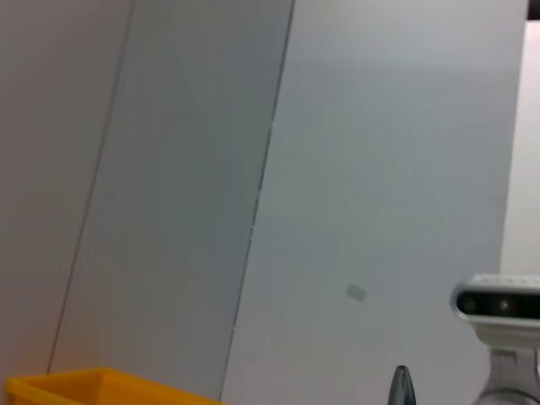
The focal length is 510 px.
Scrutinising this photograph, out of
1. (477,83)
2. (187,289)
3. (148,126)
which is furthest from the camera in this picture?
(477,83)

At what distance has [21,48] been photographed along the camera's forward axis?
438 mm

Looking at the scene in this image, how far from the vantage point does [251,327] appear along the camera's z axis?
842 mm

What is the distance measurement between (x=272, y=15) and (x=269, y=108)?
15.1 cm

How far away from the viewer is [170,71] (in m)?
0.627

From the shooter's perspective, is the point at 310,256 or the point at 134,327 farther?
the point at 310,256

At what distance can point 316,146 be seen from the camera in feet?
2.847

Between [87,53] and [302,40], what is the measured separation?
495mm

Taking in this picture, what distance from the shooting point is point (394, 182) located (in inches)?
32.07

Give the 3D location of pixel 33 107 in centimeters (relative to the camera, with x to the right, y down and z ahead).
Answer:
(-20.2, -8.5, 45.5)

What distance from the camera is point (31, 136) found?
0.457m

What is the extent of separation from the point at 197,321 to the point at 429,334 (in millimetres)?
338

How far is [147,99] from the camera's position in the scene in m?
0.593

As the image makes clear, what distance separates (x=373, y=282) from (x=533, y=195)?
171.6 cm

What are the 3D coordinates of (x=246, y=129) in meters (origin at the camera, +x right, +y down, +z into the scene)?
(-0.028, -0.120, 0.820)

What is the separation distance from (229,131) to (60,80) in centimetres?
32.0

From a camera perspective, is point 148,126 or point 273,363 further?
point 273,363

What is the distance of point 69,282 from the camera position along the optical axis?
51.5 cm

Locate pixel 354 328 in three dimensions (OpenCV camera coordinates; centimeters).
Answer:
(13.9, 19.0, 79.0)

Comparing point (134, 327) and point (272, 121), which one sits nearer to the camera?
point (134, 327)

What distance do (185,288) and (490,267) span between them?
0.437 meters

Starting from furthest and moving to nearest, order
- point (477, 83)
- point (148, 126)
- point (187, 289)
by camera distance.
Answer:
point (477, 83), point (187, 289), point (148, 126)

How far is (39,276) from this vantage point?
480 mm
